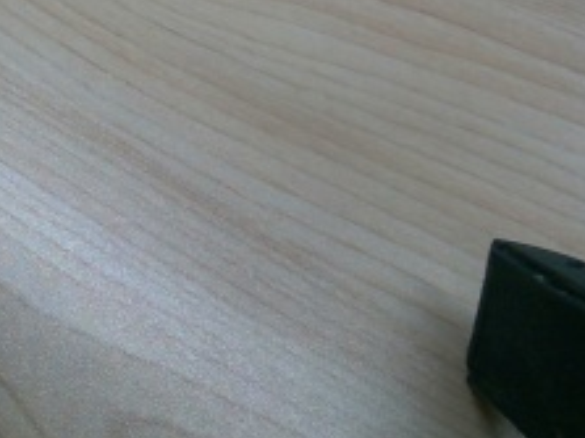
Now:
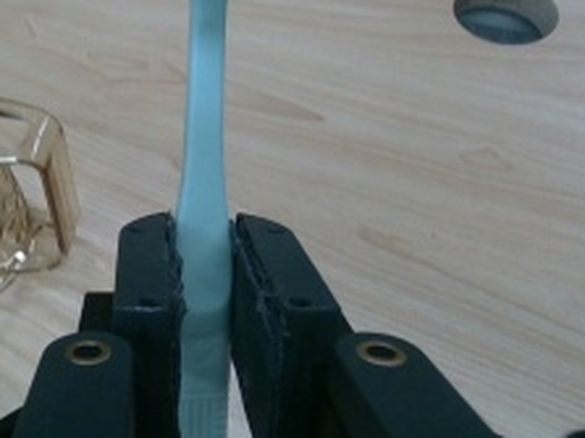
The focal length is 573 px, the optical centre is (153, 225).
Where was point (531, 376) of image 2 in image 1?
out of view
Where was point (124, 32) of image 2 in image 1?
out of view
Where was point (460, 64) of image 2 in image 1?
out of view
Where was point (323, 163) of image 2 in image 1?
out of view
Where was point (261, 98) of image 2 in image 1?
out of view
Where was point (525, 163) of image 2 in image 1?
out of view
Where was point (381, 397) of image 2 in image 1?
on the gripper
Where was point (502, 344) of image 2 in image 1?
out of view
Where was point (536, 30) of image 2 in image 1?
out of view
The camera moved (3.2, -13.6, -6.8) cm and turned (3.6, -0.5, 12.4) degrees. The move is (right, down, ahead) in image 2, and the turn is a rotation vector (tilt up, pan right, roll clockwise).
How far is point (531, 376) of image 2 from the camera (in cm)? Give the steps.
In image 1: out of view, so can't triangulate
Depth ~ 20.5 cm
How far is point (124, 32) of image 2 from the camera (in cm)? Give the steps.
In image 1: out of view, so can't triangulate
Depth ~ 32.5 cm
